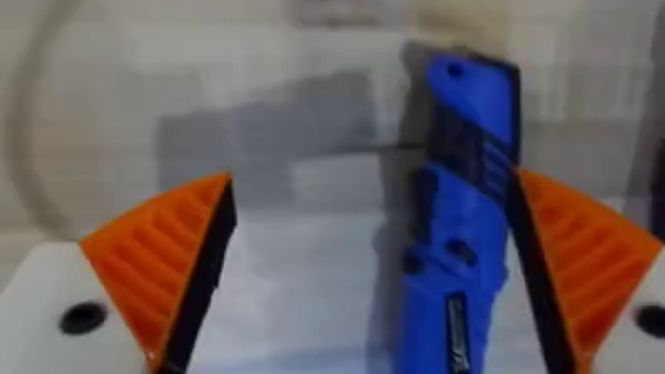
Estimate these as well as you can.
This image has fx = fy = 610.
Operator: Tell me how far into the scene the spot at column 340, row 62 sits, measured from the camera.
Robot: 11.1 inches.
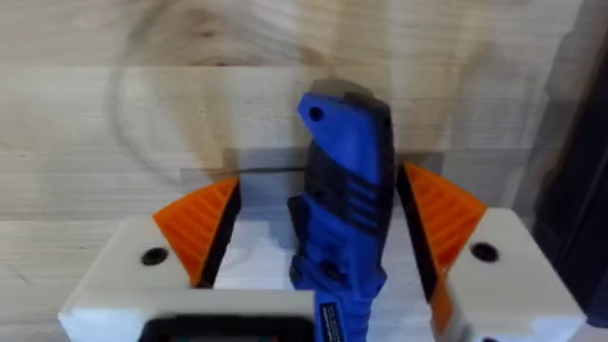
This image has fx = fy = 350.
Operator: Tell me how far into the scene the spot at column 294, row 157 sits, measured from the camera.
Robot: 7.9 inches.
